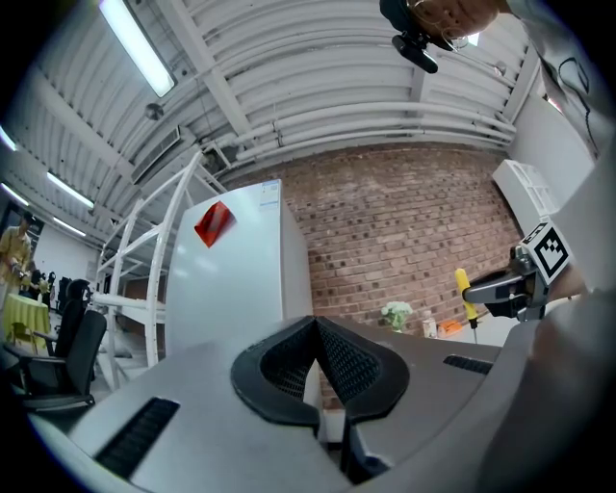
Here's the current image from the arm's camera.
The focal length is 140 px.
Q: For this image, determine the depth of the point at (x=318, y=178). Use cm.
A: 126.2
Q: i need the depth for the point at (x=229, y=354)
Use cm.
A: 31.0
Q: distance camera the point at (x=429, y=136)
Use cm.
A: 112.7
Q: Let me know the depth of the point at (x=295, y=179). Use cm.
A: 131.6
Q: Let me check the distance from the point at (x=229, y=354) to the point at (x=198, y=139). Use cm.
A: 216.9
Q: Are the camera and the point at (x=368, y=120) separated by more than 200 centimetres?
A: no
